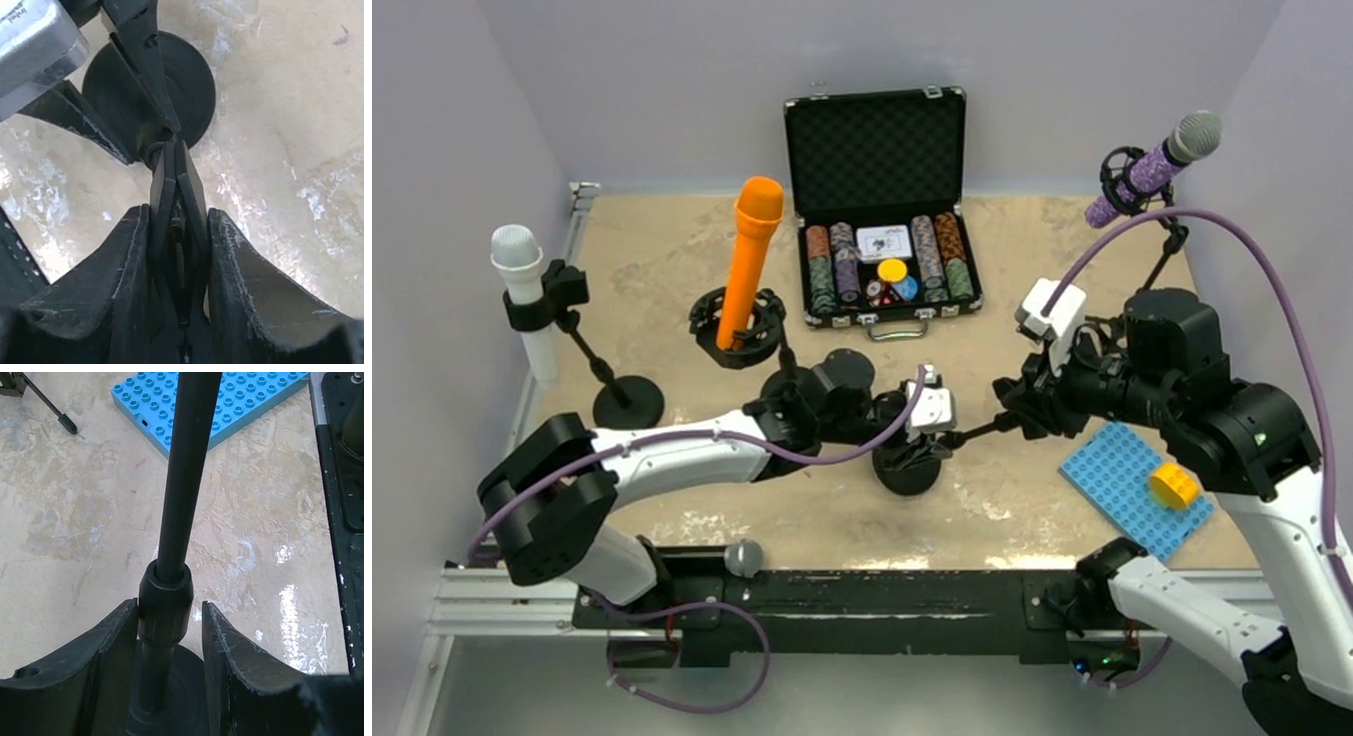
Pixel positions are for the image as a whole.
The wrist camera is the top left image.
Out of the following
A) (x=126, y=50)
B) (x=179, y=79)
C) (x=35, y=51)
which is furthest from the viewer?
(x=179, y=79)

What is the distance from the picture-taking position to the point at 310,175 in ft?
1.49

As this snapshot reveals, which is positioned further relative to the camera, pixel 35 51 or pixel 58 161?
pixel 58 161

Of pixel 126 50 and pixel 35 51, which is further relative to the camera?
pixel 126 50

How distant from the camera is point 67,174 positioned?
45.1 centimetres

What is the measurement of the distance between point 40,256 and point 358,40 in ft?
1.11

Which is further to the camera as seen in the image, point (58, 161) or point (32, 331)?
point (58, 161)

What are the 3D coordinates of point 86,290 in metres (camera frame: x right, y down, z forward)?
(-0.016, 0.019, 0.089)

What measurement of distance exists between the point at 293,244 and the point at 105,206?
0.544 ft

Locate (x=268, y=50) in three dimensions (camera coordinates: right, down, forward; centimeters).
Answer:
(7.8, -11.8, 45.9)

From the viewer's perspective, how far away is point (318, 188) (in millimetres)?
452

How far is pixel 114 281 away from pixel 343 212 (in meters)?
0.39

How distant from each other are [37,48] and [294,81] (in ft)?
1.14

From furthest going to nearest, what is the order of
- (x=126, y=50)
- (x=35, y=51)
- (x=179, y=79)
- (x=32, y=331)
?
1. (x=179, y=79)
2. (x=126, y=50)
3. (x=35, y=51)
4. (x=32, y=331)

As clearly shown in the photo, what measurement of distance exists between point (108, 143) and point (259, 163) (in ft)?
0.65

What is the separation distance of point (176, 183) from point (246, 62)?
35.0cm

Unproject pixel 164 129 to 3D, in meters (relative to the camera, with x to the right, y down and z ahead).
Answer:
(-0.010, -0.031, 0.301)

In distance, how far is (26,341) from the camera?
0.04m

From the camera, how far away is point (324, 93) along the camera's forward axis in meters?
0.46

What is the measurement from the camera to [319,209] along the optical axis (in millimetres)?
451

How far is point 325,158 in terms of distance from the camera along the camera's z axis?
0.45 m

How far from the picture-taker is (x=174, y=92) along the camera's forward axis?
445 millimetres

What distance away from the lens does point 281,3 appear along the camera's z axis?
46.2 centimetres
